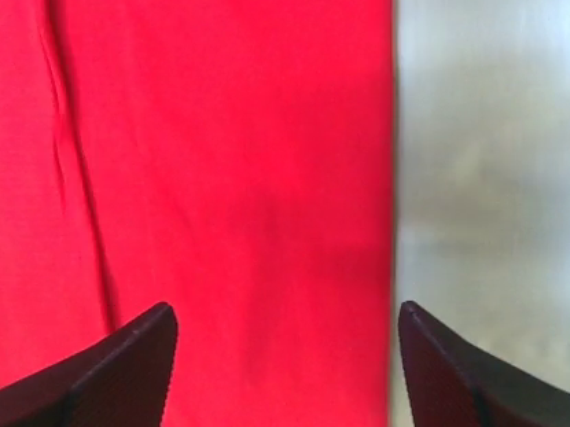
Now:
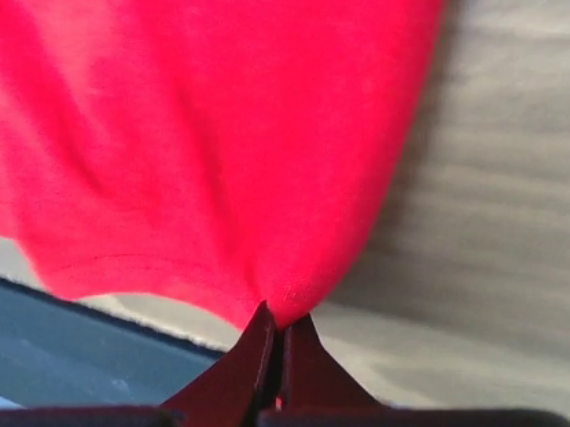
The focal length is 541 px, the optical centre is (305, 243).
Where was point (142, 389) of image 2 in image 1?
out of view
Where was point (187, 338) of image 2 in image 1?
out of view
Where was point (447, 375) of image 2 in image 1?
out of view
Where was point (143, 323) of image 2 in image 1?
out of view
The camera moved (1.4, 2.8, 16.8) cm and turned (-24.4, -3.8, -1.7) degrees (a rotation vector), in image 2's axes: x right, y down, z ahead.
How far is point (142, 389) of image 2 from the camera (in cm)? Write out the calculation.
Match in image 1: out of view, so can't triangulate
Depth by eye ≈ 24.8 cm
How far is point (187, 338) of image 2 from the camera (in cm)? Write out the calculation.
Match in image 1: out of view, so can't triangulate
Depth by eye ≈ 20.6 cm
